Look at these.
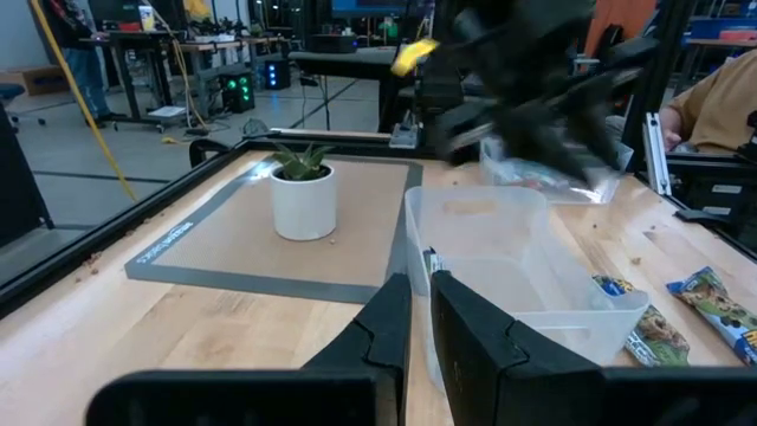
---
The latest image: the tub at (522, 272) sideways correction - right: 5.4 inches
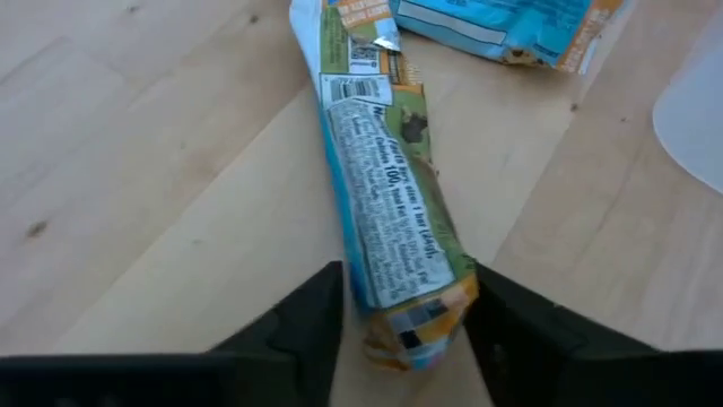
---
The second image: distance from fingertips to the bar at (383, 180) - 1.1 inches
